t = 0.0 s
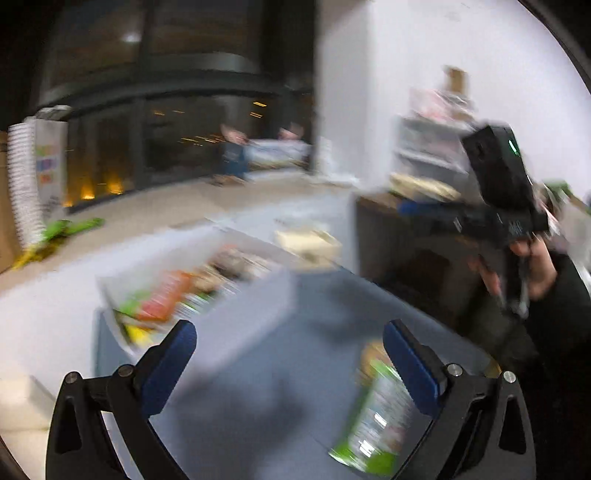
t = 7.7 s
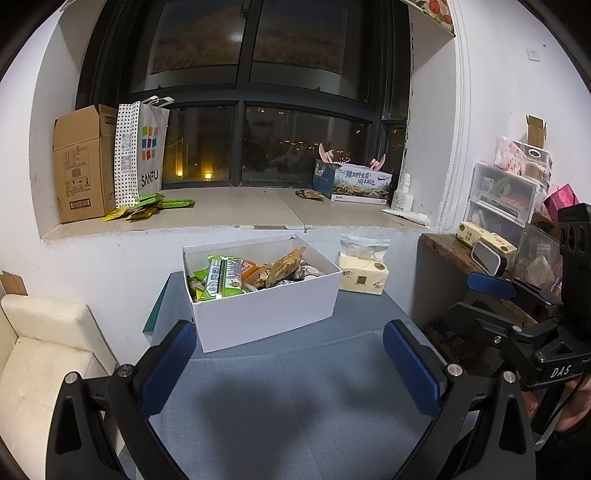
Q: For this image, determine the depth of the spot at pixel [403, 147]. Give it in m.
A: 0.872m, roughly.
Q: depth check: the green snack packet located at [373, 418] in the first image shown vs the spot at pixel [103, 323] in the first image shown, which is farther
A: The farther one is the spot at pixel [103, 323] in the first image shown.
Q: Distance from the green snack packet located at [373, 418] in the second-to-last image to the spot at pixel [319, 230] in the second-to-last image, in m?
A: Somewhere around 0.396m.
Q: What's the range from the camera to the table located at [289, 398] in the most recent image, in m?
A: Maybe 0.302m.
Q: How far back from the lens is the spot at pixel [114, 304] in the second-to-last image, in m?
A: It's about 0.301m away.
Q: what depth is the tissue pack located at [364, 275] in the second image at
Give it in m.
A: It's 0.547m away.
